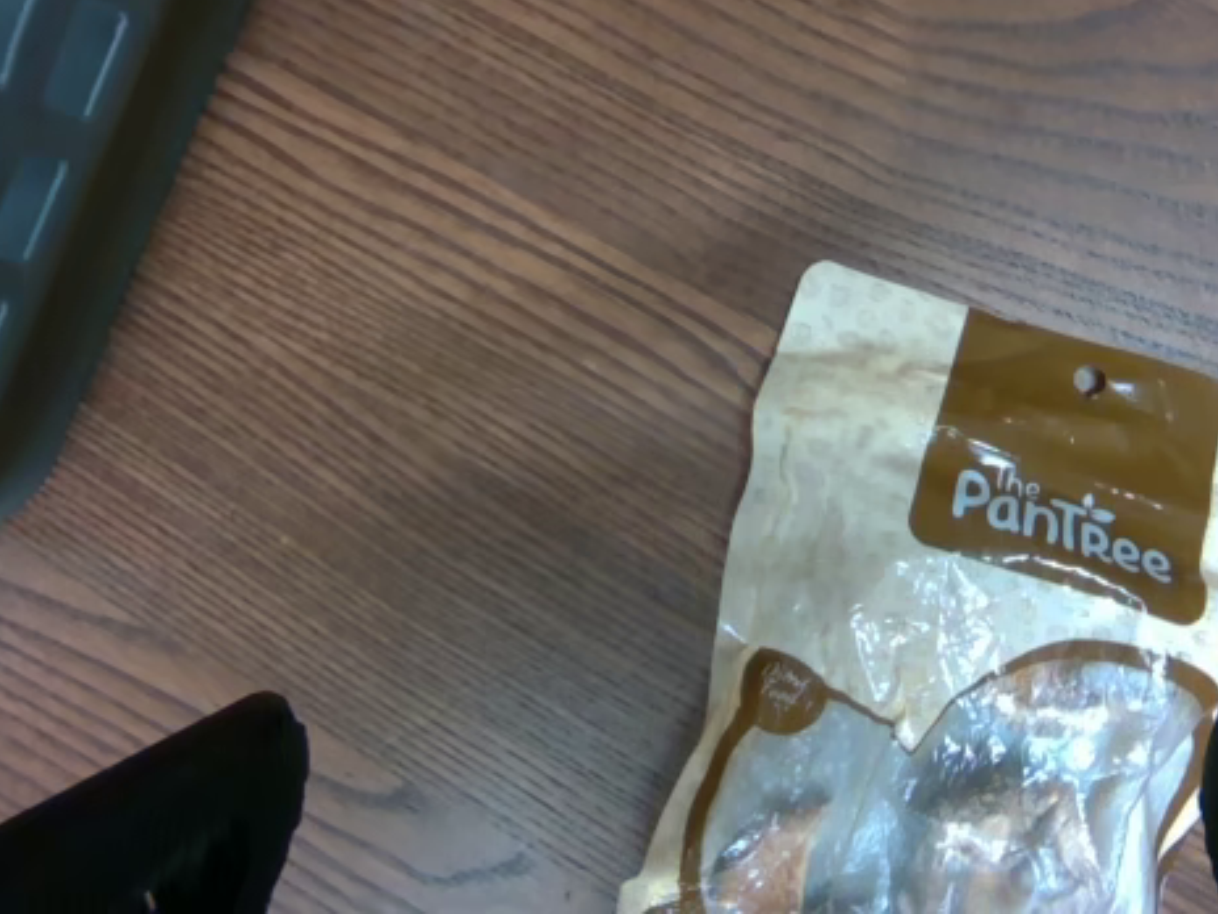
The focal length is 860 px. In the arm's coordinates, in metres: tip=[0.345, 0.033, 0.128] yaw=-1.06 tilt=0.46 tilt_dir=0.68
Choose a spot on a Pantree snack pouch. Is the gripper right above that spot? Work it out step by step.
Pantree snack pouch: at (1061, 534)
Spot straight below the gripper: (775, 576)
Error right in the image ~ 0.067 m
Error up in the image ~ 0.013 m
Image right, in the arm's axes = (cos(yaw), sin(yaw)) = (cos(-1.06), sin(-1.06)) = (0.489, -0.872)
Image up, in the arm's axes = (-sin(yaw), cos(yaw)) = (0.872, 0.489)
Move = error right * image right + error up * image up = 0.067 * (0.489, -0.872) + 0.013 * (0.872, 0.489) = (0.044, -0.052) m
Goal = tip + move = (0.345, 0.033) + (0.044, -0.052) = (0.389, -0.019) m
Length of the move = sqrt(0.044**2 + (-0.052)**2) = 0.068 m
Lined up (within 0.02 m)? 0.068 >= 0.02, so no
